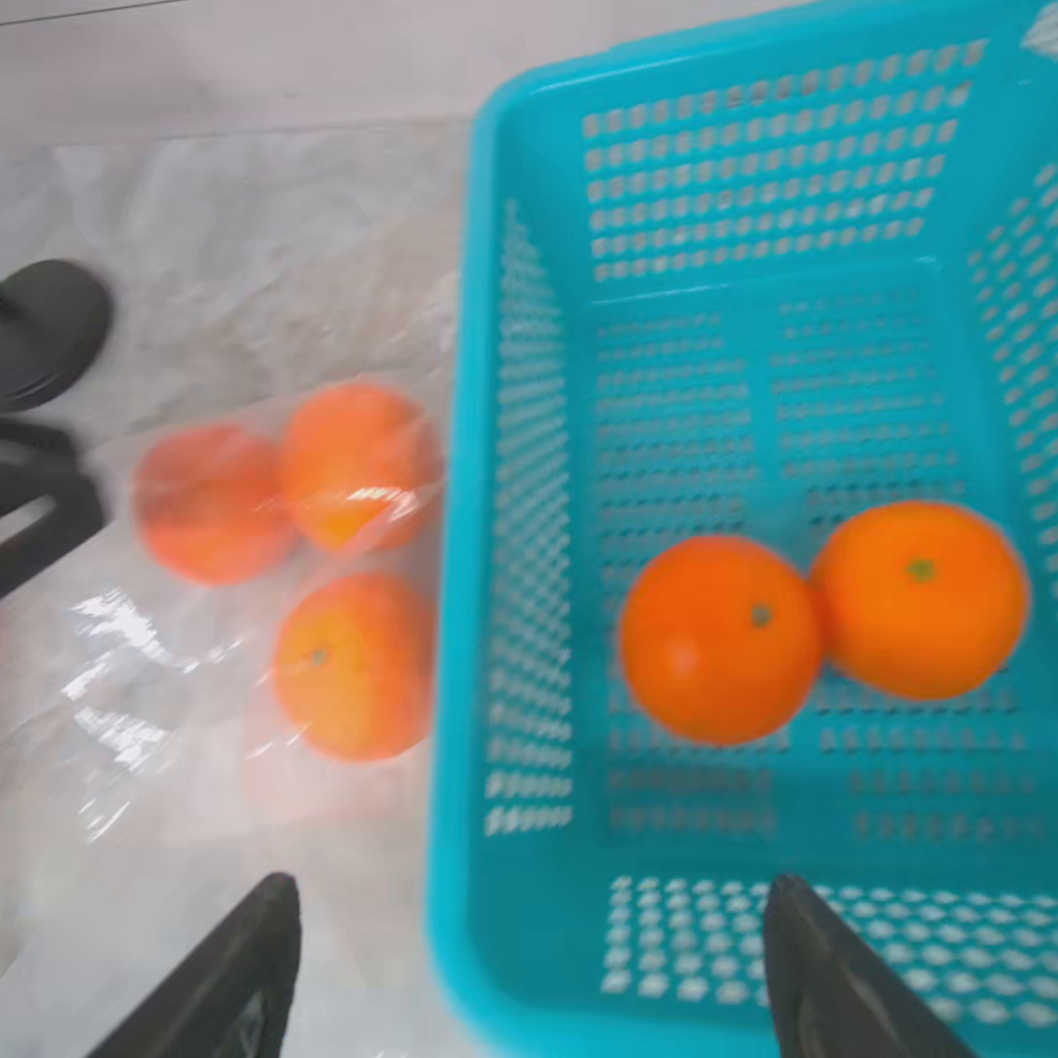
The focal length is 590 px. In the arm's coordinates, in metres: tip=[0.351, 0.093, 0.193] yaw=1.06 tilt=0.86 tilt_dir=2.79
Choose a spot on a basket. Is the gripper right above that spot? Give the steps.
Basket: at (867, 255)
Going straight down, the gripper lands at: (614, 835)
Error right in the picture ≈ 0.152 m
Error up in the picture ≈ 0.275 m
Picture right, in the arm's axes = (cos(yaw), sin(yaw)) = (cos(1.06), sin(1.06)) = (0.489, 0.872)
Picture up, in the arm's axes = (-sin(yaw), cos(yaw)) = (-0.872, 0.489)
Move = error right × picture right + error up × picture up = 0.152 × (0.489, 0.872) + 0.275 × (-0.872, 0.489) = (-0.165, 0.267) m
Target = tip + move = (0.351, 0.093) + (-0.165, 0.267) = (0.186, 0.360) m
Distance to move = √((-0.165)² + 0.267²) = 0.314 m
Lined up (within 0.02 m)? 0.314 ≥ 0.02, so no
